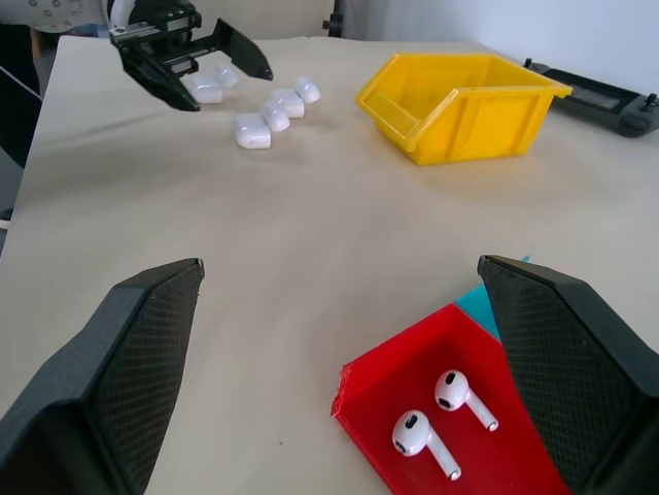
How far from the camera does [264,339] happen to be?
22.7 cm

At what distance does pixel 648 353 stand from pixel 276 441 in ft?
0.531

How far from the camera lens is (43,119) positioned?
40.2 cm

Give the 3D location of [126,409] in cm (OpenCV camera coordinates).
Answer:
(-3.1, 2.5, 6.3)

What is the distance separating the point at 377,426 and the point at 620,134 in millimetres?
585

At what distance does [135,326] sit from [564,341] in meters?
0.073

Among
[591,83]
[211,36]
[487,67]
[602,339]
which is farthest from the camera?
[591,83]

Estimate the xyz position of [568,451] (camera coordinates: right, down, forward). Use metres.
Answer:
(0.043, 0.035, 0.069)

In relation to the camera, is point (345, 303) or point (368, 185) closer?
point (345, 303)

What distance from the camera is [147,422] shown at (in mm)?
69

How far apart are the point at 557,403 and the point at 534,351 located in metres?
0.011

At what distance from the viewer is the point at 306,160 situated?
15.53 inches

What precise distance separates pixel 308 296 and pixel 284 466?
0.102 meters

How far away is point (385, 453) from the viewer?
0.619ft

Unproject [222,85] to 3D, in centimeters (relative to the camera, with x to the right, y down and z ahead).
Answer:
(-12.1, -19.7, 48.7)

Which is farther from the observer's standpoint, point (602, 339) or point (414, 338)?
point (414, 338)

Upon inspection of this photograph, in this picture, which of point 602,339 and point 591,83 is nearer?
point 602,339

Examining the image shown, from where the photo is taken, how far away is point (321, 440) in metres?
0.189

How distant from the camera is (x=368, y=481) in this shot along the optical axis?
17.7 cm

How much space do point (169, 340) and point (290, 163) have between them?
323 mm

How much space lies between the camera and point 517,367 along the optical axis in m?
0.087

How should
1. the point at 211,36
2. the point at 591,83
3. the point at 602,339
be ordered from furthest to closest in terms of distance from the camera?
the point at 591,83 → the point at 211,36 → the point at 602,339

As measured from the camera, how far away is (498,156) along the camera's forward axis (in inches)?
17.23
